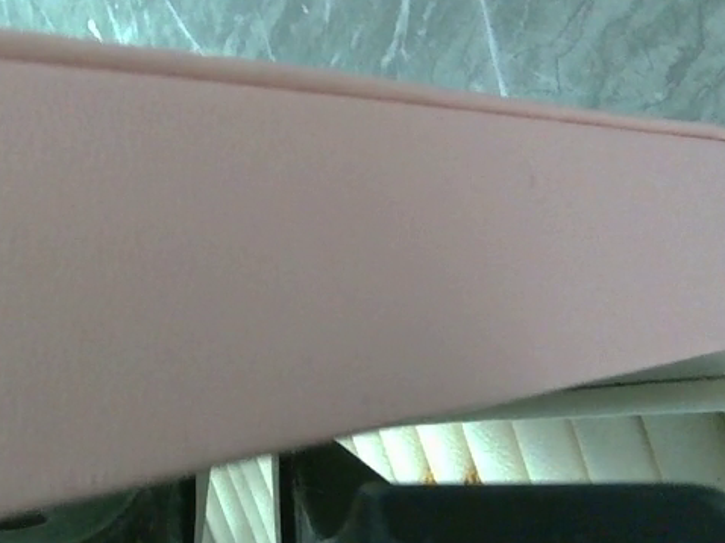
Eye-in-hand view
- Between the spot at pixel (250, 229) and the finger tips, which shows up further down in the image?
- The finger tips
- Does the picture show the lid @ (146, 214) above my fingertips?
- Yes
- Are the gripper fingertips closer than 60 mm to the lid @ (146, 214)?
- No
